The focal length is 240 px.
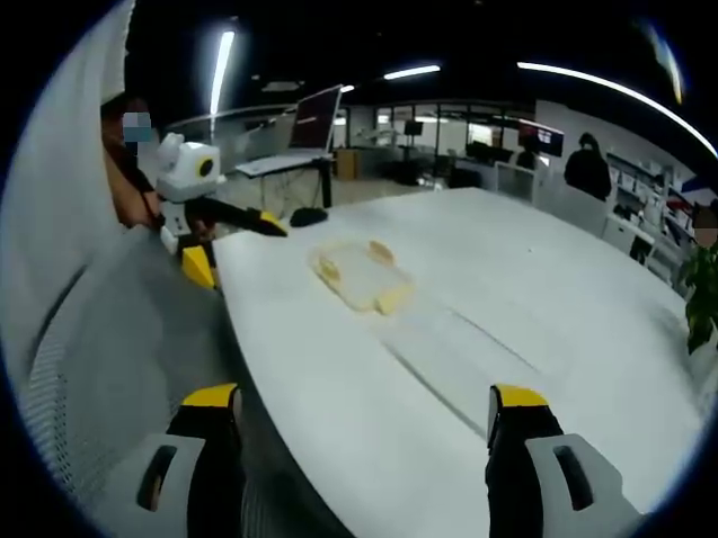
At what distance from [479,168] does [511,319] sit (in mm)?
4221

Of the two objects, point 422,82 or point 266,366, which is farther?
point 422,82

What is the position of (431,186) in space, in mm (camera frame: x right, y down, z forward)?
(1417, -1646, 4371)

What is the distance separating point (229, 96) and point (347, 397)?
6.289m

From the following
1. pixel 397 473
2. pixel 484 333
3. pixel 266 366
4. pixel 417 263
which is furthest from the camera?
pixel 417 263

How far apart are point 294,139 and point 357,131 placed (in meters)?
4.987

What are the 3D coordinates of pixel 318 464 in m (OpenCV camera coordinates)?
(-0.033, 0.153, 0.139)

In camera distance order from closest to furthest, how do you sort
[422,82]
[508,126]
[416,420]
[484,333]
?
[416,420]
[484,333]
[508,126]
[422,82]

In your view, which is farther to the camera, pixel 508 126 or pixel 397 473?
pixel 508 126

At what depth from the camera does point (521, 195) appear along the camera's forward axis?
5.340 ft

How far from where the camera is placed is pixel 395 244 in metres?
0.466

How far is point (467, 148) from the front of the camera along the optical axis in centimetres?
417.2

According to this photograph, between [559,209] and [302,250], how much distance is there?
1611 mm

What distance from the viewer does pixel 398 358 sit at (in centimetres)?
23.5

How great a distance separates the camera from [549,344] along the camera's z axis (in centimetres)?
22.6

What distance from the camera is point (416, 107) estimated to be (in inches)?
179.82

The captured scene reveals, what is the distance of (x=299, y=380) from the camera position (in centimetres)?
21.0

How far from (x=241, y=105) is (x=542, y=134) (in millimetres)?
5833

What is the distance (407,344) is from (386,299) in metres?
0.080

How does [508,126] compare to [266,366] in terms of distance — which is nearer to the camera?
[266,366]

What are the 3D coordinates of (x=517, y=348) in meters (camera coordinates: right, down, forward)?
(0.192, 0.095, 0.231)

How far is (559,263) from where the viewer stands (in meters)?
0.414

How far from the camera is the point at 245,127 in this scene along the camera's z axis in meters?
4.367
